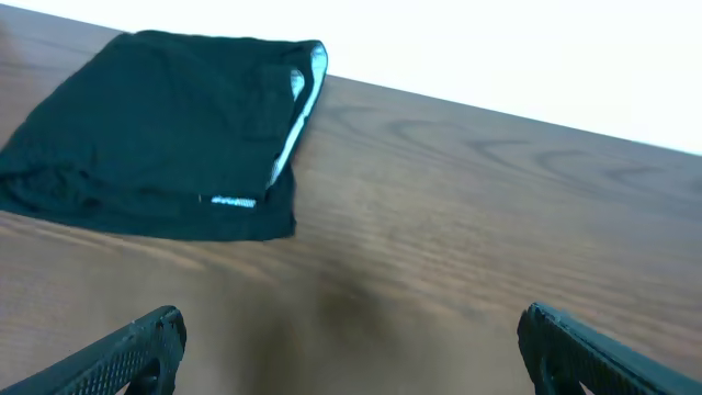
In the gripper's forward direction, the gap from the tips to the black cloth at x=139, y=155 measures 9 inches.
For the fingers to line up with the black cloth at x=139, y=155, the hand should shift 7 inches left.
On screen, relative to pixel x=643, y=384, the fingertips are higher.
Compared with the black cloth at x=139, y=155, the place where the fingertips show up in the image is lower.
